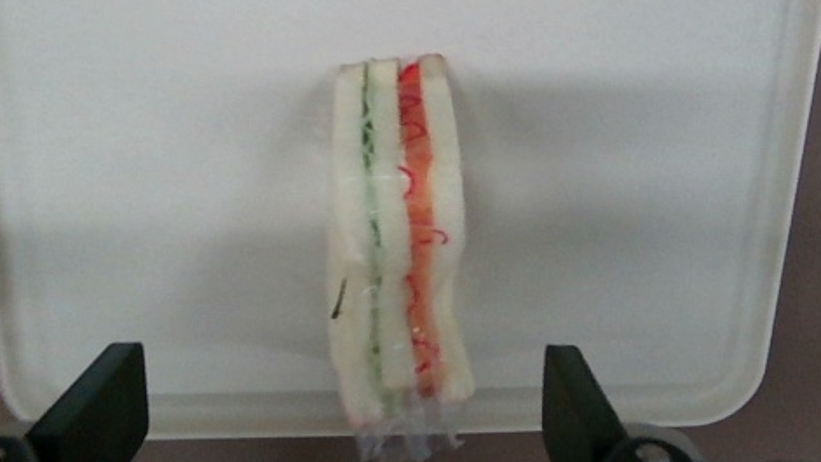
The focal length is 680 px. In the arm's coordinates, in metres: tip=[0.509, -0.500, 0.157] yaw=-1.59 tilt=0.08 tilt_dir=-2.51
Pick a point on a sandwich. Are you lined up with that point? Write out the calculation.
Sandwich: pixel (396, 250)
Going straight down, the gripper lands at: (354, 225)
Offset right in the picture ≈ 0.015 m
Offset up in the picture ≈ -0.008 m
Picture right, in the arm's axes = (cos(yaw), sin(yaw)) = (cos(-1.59), sin(-1.59)) = (-0.019, -1.000)
Picture up, in the arm's axes = (-sin(yaw), cos(yaw)) = (1.000, -0.019)
Move = offset right × picture right + offset up × picture up = 0.015 × (-0.019, -1.000) + (-0.008) × (1.000, -0.019) = (-0.008, -0.015) m
Target = tip + move = (0.509, -0.500) + (-0.008, -0.015) = (0.501, -0.515) m
Length of the move = √((-0.008)² + (-0.015)²) = 0.017 m
Lined up (within 0.02 m)? 0.017 < 0.02, so yes
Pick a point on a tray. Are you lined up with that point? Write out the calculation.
Tray: pixel (100, 60)
Going straight down, the gripper lands at: (354, 225)
Offset right in the picture ≈ -0.111 m
Offset up in the picture ≈ 0.056 m
Picture right, in the arm's axes = (cos(yaw), sin(yaw)) = (cos(-1.59), sin(-1.59)) = (-0.019, -1.000)
Picture up, in the arm's axes = (-sin(yaw), cos(yaw)) = (1.000, -0.019)
Move = offset right × picture right + offset up × picture up = -0.111 × (-0.019, -1.000) + 0.056 × (1.000, -0.019) = (0.058, 0.110) m
Target = tip + move = (0.509, -0.500) + (0.058, 0.110) = (0.567, -0.390) m
Length of the move = √(0.058² + 0.110²) = 0.124 m
Lined up (within 0.02 m)? 0.124 ≥ 0.02, so no
